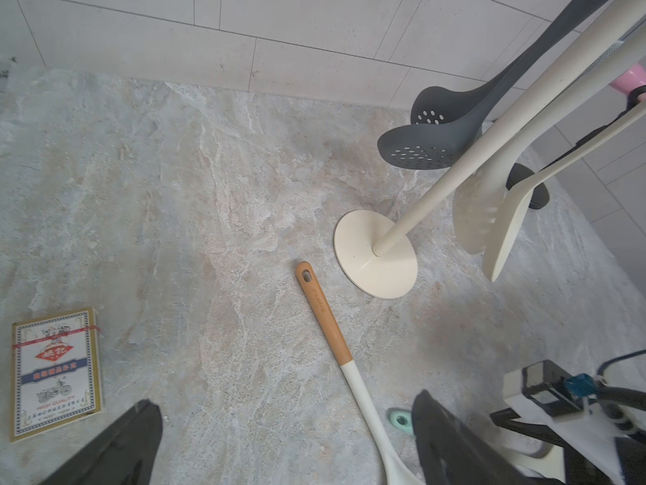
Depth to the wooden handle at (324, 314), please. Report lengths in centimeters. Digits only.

31.9

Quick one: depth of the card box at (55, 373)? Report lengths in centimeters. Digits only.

19.3

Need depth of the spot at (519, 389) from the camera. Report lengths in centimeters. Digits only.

27.5

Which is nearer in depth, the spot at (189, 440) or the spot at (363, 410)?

spot at (189, 440)

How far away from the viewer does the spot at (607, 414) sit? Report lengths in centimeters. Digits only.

24.5

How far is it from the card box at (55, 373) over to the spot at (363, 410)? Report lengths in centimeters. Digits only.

29.3

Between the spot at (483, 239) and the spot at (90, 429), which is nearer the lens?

spot at (90, 429)

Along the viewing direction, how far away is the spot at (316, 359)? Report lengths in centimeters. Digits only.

30.7

